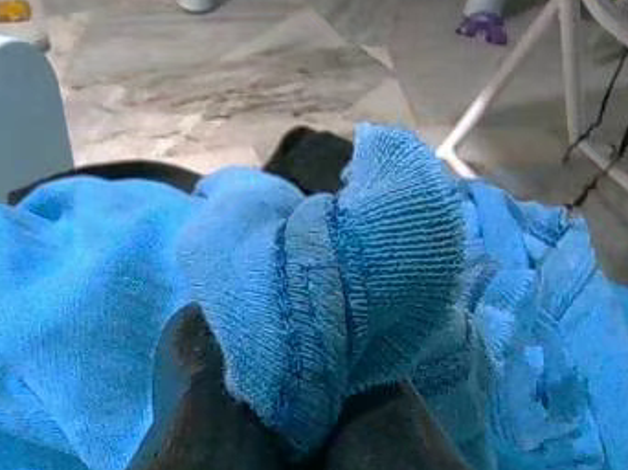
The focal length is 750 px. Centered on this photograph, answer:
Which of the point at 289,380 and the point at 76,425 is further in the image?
the point at 76,425

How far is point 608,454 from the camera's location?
0.755 ft

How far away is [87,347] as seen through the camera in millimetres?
115

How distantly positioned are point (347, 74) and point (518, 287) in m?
1.24

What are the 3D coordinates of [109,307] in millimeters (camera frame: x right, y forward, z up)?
(-34, 120, -12)

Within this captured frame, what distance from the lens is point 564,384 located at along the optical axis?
234mm

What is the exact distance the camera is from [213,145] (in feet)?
4.08

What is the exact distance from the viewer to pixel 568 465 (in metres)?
0.22

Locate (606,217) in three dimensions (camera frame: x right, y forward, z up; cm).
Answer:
(45.0, 122.1, 2.3)

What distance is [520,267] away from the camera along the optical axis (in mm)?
260

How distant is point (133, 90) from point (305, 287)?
1335 mm

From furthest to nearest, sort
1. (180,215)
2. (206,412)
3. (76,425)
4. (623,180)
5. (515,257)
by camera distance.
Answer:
(623,180) → (515,257) → (180,215) → (76,425) → (206,412)

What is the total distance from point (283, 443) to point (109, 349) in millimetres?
58

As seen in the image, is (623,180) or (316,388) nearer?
(316,388)

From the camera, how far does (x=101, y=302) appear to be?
120mm

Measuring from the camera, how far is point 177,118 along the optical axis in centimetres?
129.0

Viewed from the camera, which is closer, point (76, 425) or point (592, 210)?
point (76, 425)

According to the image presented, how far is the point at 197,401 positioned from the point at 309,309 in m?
0.01

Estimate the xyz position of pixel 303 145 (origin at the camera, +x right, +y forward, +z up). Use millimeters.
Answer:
(-5, 338, 39)

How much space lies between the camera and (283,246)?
72mm

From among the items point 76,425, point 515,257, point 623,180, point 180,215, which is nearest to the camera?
point 76,425

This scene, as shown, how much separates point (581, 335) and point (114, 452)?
7.40 inches
